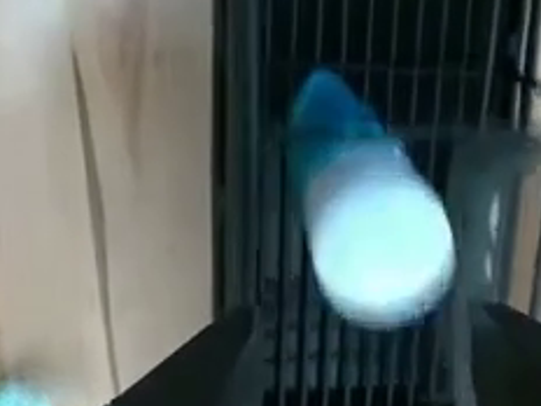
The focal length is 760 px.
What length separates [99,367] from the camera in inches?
9.27

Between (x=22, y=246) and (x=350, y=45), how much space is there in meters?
0.110

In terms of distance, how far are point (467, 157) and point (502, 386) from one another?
12.3cm

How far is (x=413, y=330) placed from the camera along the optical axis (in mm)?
228

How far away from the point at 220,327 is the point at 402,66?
124 mm

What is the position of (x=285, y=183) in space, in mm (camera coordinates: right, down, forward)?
(5, -5, 208)

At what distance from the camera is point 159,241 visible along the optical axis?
0.224 m

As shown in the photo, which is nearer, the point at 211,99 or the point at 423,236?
the point at 423,236

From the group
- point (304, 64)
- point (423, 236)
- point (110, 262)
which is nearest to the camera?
point (423, 236)

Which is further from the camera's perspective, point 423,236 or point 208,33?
point 208,33

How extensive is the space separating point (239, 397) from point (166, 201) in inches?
5.55

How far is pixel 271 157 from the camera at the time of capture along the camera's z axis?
20.6cm

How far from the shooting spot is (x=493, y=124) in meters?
0.208

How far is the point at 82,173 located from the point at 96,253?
0.024 m

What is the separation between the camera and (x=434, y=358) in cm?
23.2

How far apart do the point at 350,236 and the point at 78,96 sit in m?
0.117

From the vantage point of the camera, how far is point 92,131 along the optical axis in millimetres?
213

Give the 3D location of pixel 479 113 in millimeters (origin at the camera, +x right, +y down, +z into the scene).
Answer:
(58, -25, 207)

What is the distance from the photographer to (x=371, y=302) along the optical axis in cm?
12.1

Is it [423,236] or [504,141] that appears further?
[504,141]

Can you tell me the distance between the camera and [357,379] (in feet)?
0.761

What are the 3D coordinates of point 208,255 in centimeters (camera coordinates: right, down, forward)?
(-1.8, 1.6, 22.6)

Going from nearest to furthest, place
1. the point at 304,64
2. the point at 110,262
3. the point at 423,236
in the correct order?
the point at 423,236
the point at 304,64
the point at 110,262
